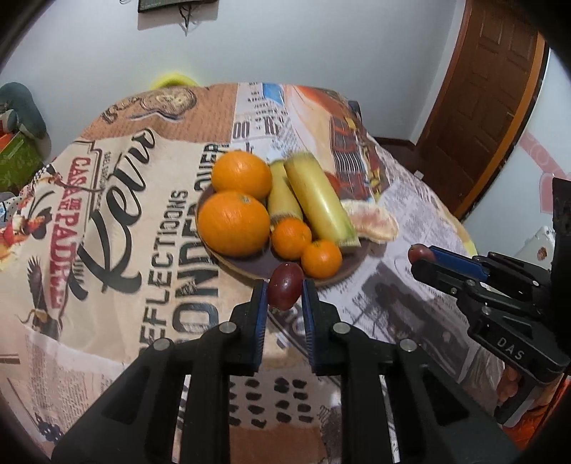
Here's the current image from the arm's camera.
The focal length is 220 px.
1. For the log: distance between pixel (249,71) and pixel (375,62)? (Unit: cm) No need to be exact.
The distance is about 90 centimeters.
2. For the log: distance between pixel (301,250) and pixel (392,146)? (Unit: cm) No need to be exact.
The distance is about 209 centimeters.
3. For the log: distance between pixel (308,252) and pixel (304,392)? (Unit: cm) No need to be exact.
The distance is about 11 centimeters.
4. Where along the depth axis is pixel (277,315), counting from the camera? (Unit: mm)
The depth is 175 millimeters.
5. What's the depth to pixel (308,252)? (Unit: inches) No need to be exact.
7 inches from the camera.
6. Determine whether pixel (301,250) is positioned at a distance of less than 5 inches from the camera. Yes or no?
No
